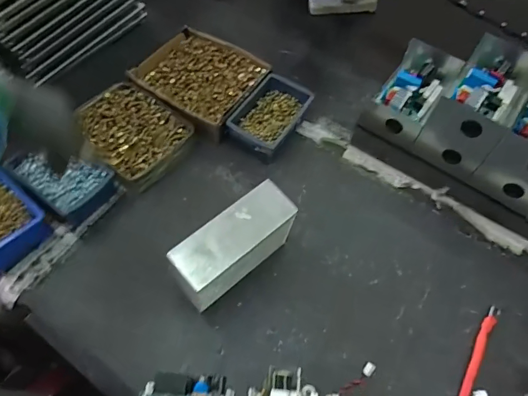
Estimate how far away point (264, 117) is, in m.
0.667
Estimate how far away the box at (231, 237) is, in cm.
53.8
